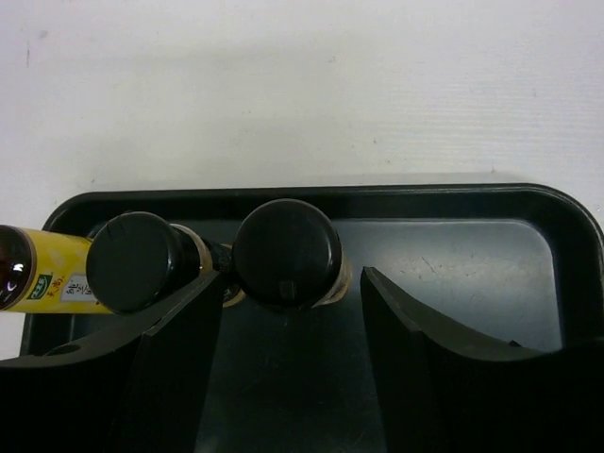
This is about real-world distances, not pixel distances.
**Question:** From point <459, 66>, how far is point <376, 226>?
**Answer:** ~12.3 cm

**Question:** Note to self: check how much farther point <325, 310> is from the camera than point <109, 432>.
**Answer:** ~16.4 cm

**Question:** What depth does the camera see point <459, 66> at?
**Answer:** ~24.6 cm

**Question:** If I'm looking through this camera, how far away is point <356, 351>?
**Answer:** ~22.3 cm

**Question:** Find the depth of point <311, 403>.
**Answer:** ~22.1 cm

**Question:** For this image, determine the depth of point <376, 226>.
**Answer:** ~23.4 cm

**Question:** Tell me if point <253, 160> is beyond 50 cm from the camera. Answer yes or no.
**Answer:** No

